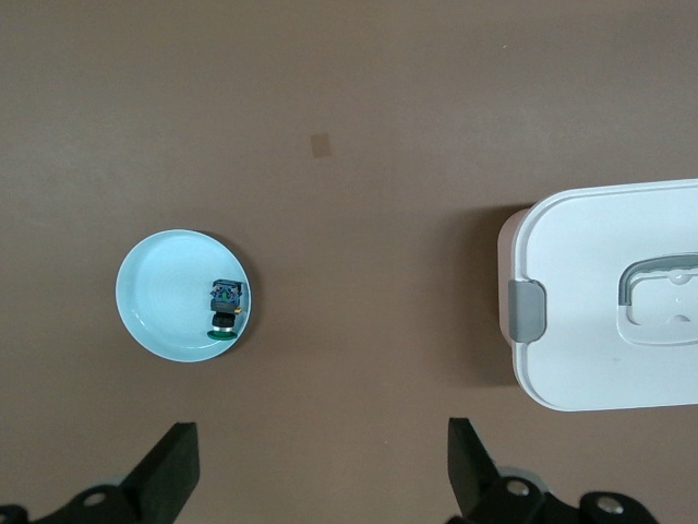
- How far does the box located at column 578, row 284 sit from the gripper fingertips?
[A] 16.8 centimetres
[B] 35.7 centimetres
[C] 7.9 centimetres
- B
